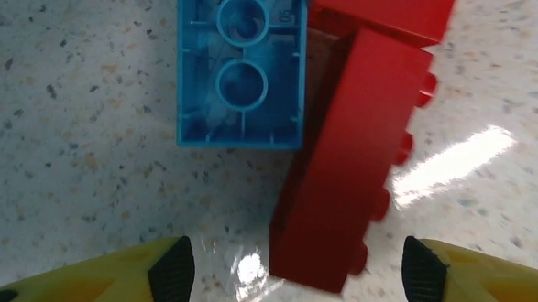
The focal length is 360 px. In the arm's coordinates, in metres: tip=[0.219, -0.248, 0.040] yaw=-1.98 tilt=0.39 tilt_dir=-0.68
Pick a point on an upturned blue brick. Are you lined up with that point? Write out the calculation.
Upturned blue brick: at (240, 26)
Where the gripper would land: (298, 256)
Error right in the image ≈ -0.015 m
Error up in the image ≈ 0.060 m
Image right, in the arm's axes = (cos(yaw), sin(yaw)) = (cos(-1.98), sin(-1.98)) = (-0.398, -0.917)
Image up, in the arm's axes = (-sin(yaw), cos(yaw)) = (0.917, -0.398)
Move = error right · image right + error up · image up = -0.015 · (-0.398, -0.917) + 0.060 · (0.917, -0.398) = (0.061, -0.010) m
New position = tip + move = (0.219, -0.248) + (0.061, -0.010) = (0.280, -0.258) m
Length of the move = √(0.061² + (-0.010)²) = 0.062 m
Lined up (within 0.02 m)? 0.062 ≥ 0.02, so no
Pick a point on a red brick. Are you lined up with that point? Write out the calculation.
Red brick: at (353, 172)
Where the gripper would land: (298, 256)
Error right in the image ≈ 0.013 m
Error up in the image ≈ 0.024 m
Image right, in the arm's axes = (cos(yaw), sin(yaw)) = (cos(-1.98), sin(-1.98)) = (-0.398, -0.917)
Image up, in the arm's axes = (-sin(yaw), cos(yaw)) = (0.917, -0.398)
Move = error right · image right + error up · image up = 0.013 · (-0.398, -0.917) + 0.024 · (0.917, -0.398) = (0.017, -0.021) m
New position = tip + move = (0.219, -0.248) + (0.017, -0.021) = (0.236, -0.269) m
Length of the move = √(0.017² + (-0.021)²) = 0.027 m
Lined up (within 0.02 m)? 0.027 ≥ 0.02, so no
